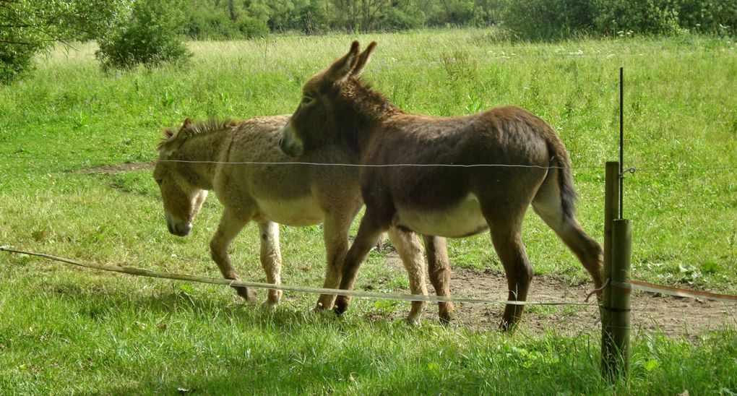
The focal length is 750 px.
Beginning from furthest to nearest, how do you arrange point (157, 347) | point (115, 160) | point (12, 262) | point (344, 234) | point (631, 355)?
point (115, 160)
point (12, 262)
point (344, 234)
point (157, 347)
point (631, 355)

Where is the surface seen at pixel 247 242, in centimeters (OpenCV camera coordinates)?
(-142, 52, 883)

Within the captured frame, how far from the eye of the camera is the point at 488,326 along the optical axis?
19.6ft

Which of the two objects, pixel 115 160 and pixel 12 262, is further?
pixel 115 160

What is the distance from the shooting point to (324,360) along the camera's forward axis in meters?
4.70

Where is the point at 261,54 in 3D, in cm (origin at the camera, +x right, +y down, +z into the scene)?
(-309, -416, 2181)

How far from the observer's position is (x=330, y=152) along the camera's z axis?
256 inches

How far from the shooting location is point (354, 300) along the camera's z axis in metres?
6.77

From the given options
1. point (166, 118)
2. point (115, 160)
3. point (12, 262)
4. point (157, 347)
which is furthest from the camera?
point (166, 118)

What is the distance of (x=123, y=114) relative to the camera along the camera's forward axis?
1677cm

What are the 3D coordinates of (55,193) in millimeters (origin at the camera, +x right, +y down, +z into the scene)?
(-4417, -66, 10609)

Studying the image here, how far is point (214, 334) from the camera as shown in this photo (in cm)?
530

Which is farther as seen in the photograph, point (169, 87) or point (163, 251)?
point (169, 87)

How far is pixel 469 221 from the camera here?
5434mm

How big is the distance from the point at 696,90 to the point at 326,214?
10.4 meters

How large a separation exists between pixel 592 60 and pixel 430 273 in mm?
12625

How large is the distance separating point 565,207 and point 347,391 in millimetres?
2247

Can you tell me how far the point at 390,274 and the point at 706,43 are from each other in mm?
15575

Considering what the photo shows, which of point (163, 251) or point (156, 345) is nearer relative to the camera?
point (156, 345)

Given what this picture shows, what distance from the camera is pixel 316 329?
5.39 m

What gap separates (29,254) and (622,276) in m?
5.80

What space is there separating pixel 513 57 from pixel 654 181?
9832 mm

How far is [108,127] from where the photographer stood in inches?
622
